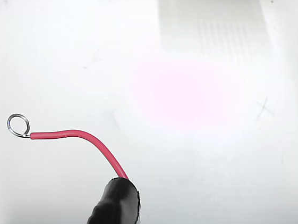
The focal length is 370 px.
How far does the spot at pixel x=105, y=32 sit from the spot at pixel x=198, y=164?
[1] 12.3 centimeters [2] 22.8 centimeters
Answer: [1] 12.3 centimeters
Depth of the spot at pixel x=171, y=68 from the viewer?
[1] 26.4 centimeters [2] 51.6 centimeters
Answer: [1] 26.4 centimeters
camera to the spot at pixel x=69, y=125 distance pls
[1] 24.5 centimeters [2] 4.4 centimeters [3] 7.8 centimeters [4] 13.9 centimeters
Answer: [1] 24.5 centimeters
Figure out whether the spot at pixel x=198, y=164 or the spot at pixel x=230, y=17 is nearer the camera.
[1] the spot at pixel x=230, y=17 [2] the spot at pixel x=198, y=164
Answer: [2] the spot at pixel x=198, y=164
